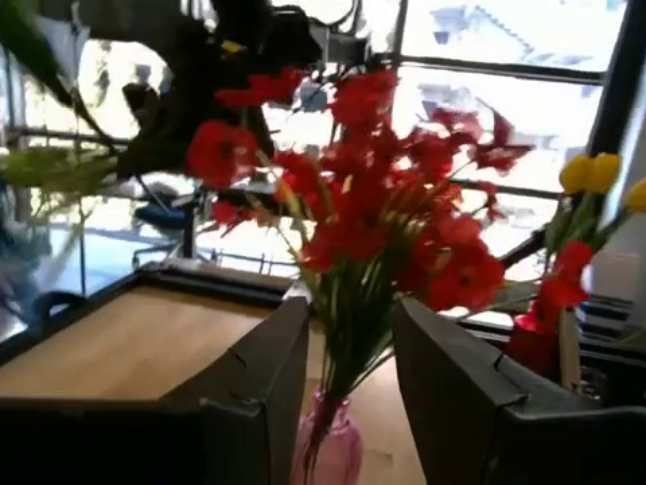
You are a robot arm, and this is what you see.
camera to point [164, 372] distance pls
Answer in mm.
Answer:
Close to 546 millimetres.
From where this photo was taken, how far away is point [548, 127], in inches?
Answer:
Its depth is about 110 inches.
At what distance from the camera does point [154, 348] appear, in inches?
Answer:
About 23 inches from the camera.
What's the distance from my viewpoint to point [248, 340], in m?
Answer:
It's roughly 0.08 metres from the lens.
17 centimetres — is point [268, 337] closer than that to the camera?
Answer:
Yep.
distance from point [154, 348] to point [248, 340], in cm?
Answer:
Roughly 57 centimetres.
